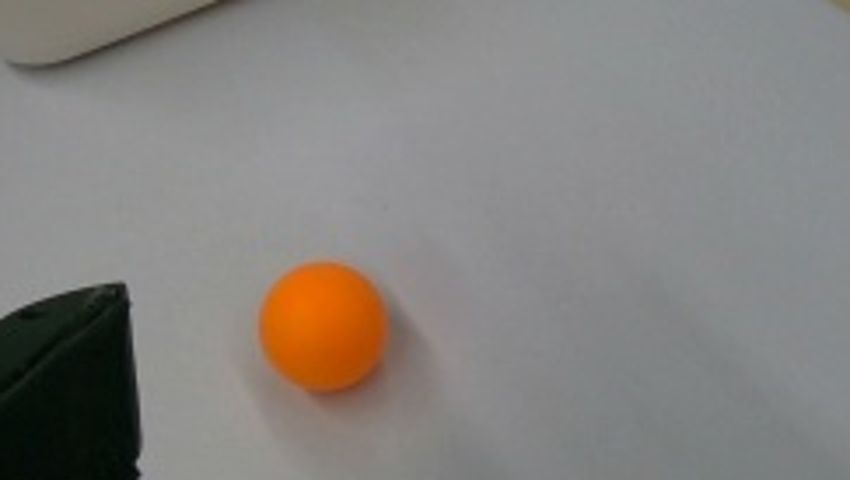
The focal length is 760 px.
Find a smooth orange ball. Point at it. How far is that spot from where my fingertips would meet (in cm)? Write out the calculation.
Where the fingertips would meet: pixel (488, 310), depth: about 11.2 cm
Smooth orange ball: pixel (323, 317), depth: about 22.3 cm
Forward = object depth - fingertip depth = 22.3 - 11.2 = 11.1 cm
Right of the fingertips: about -3.9 cm
Down from the fingertips: about 1.0 cm
Distance = sqrt(forward^2 + right^2 + down^2) = sqrt(11.1^2 + (-3.9)^2 + 1.0^2) = 11.8 cm
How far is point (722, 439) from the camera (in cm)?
23.0
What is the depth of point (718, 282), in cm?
26.4
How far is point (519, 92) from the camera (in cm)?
32.4
